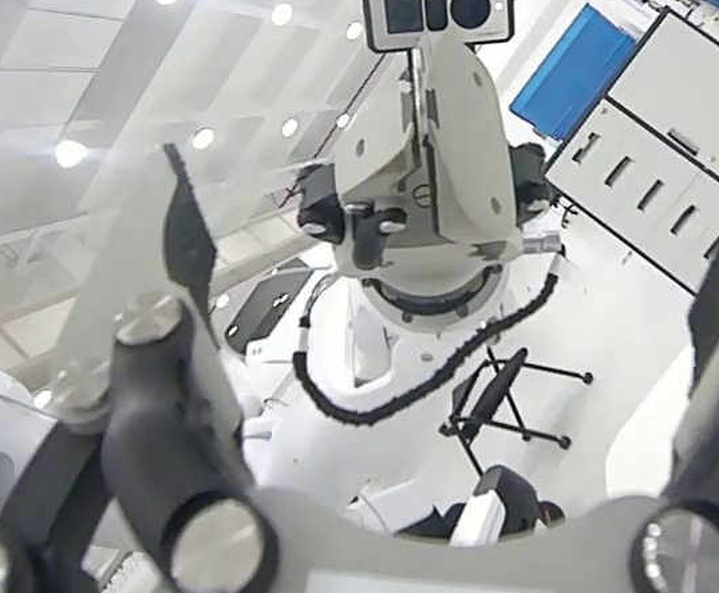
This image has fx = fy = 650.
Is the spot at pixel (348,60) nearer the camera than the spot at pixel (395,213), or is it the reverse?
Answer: spot at pixel (395,213)
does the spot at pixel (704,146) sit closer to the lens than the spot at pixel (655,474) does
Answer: no
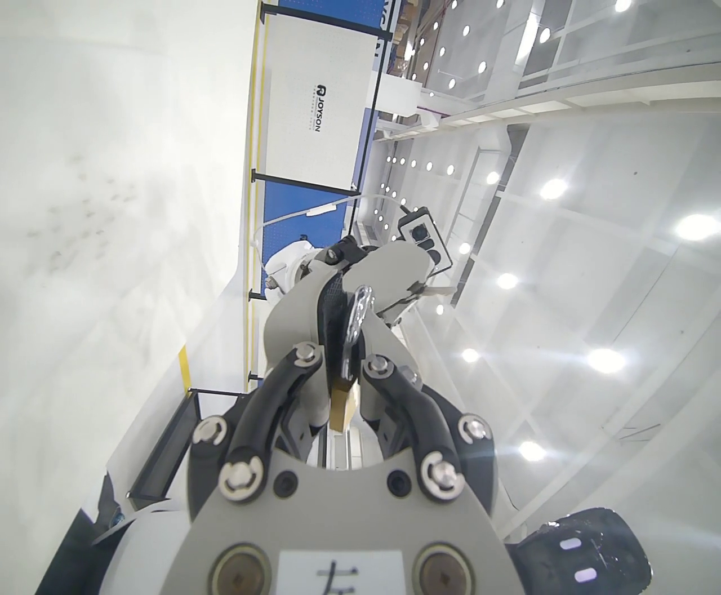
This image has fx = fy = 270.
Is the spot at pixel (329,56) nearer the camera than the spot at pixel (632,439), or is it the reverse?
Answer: spot at pixel (329,56)
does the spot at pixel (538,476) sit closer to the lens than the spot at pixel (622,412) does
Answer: no
